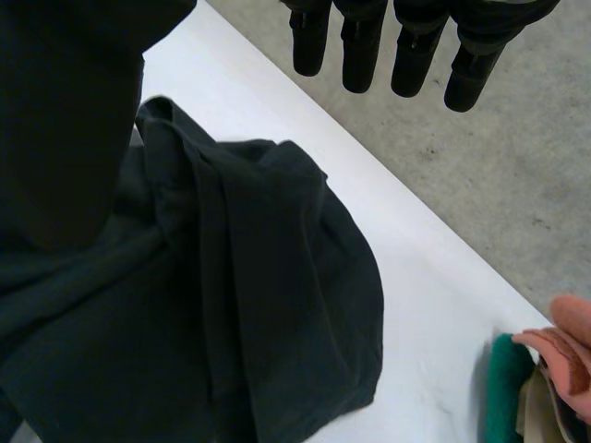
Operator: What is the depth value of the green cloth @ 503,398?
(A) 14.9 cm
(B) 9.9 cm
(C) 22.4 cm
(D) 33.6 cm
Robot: (D)
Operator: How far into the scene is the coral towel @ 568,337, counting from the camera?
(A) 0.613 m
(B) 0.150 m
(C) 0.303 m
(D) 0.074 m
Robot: (C)
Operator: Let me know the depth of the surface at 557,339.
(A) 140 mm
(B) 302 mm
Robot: (B)
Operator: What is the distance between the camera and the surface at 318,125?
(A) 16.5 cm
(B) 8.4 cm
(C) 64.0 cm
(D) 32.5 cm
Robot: (C)
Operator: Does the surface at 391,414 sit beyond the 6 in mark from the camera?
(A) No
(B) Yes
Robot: (B)
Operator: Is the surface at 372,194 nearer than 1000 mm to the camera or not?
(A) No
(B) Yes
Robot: (B)
